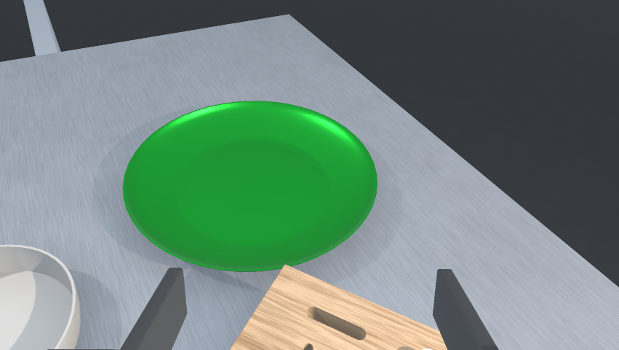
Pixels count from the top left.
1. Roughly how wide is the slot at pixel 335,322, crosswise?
approximately 0.3 inches
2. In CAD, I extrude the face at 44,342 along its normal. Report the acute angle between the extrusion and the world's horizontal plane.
approximately 90 degrees
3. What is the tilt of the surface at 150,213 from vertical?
approximately 65 degrees
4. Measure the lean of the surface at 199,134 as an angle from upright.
approximately 67 degrees
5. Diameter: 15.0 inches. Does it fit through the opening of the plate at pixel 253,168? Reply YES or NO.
NO
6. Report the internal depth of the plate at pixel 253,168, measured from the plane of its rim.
approximately 0.8 inches
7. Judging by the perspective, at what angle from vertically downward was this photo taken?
approximately 48 degrees
